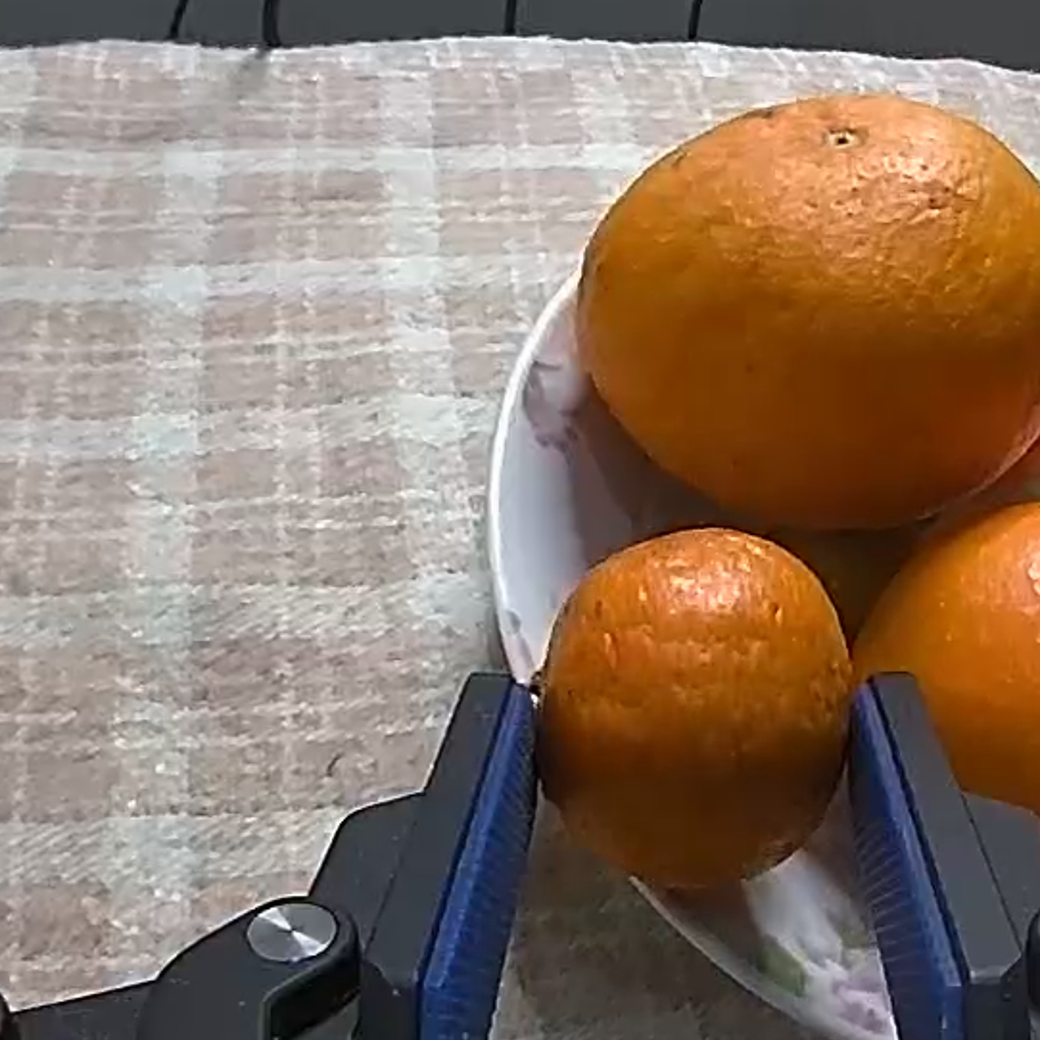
Q1. Let me know the depth of the small orange at (x=699, y=674). Give it in centimeters. Round it. Say it as you would aloud.
A1. eleven centimetres

Q2. Determine the physical width of the small orange at (x=699, y=674). Give it in centimeters. Round it. Say it as you would aloud.
A2. three centimetres

